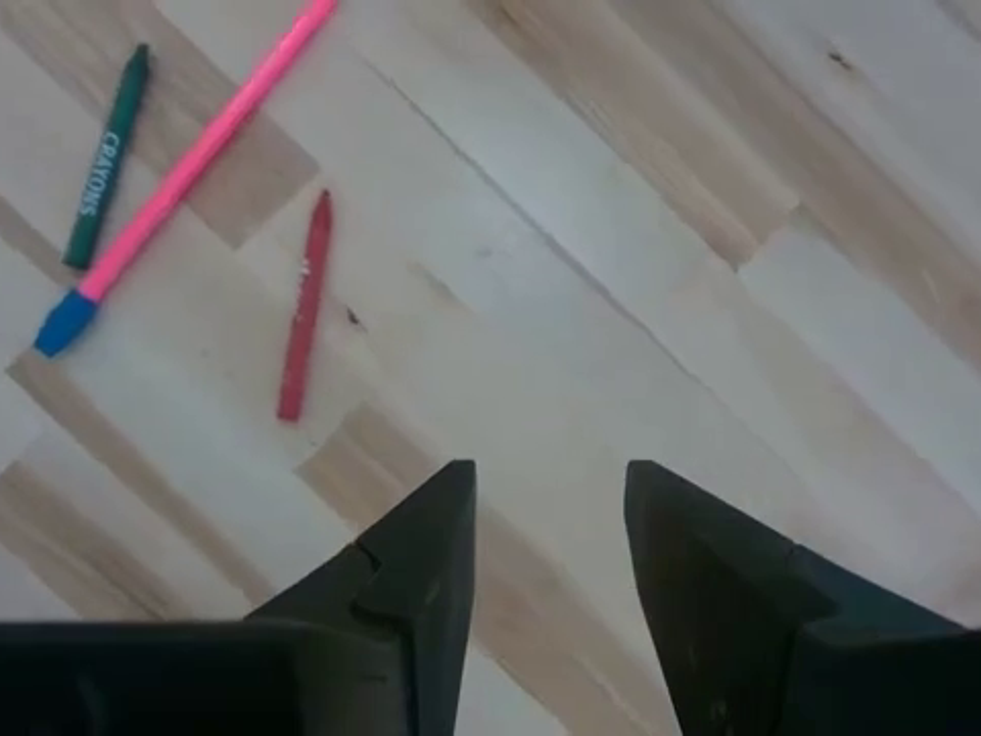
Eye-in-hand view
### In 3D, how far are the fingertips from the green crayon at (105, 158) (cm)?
22.1 cm

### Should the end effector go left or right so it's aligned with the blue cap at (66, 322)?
left

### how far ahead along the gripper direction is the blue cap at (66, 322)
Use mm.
129 mm

